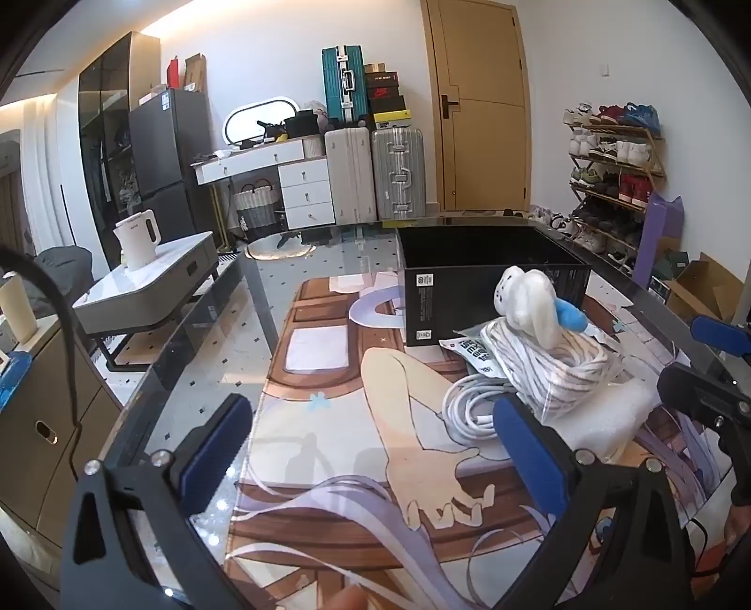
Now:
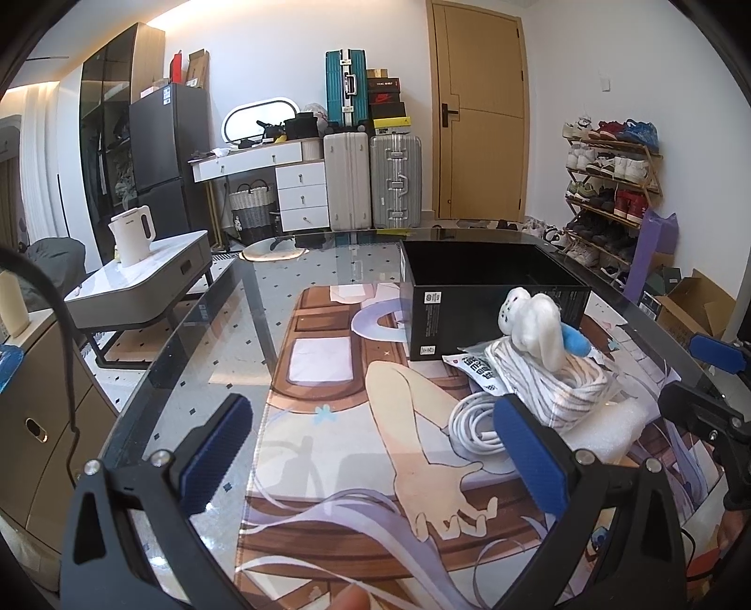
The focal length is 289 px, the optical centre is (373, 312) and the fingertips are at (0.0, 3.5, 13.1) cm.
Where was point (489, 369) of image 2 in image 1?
[485, 350]
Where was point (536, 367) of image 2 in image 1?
[532, 346]
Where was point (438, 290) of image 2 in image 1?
[429, 272]
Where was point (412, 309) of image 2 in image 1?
[405, 293]
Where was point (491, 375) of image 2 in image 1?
[487, 357]
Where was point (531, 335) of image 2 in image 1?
[523, 310]
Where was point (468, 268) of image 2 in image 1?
[465, 252]
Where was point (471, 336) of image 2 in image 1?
[468, 319]
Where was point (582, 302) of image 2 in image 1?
[583, 282]
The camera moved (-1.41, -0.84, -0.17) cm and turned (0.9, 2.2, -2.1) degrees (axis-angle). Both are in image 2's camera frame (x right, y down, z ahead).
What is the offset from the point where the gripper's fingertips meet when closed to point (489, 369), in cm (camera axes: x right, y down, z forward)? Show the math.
Same point in image 1: (485, 350)
Lens distortion: too large to triangulate
Depth ≈ 20.4 cm
Right of the camera ≈ 8.8 cm
Down from the camera ≈ 4.3 cm
From the fingertips = (right, down, depth) - fingertips = (8.8, 4.3, 20.4) - (0.0, 3.5, 13.1) = (8.8, 0.8, 7.3) cm
Between the fingers? no
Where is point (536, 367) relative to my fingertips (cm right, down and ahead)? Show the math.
Same point in image 1: (532, 346)
Lens distortion: too large to triangulate
Depth ≈ 15.7 cm
Right of the camera ≈ 10.1 cm
Down from the camera ≈ 3.4 cm
From the fingertips = (right, down, depth) - fingertips = (10.1, 3.4, 15.7) - (0.0, 3.5, 13.1) = (10.1, -0.1, 2.6) cm
Between the fingers? no
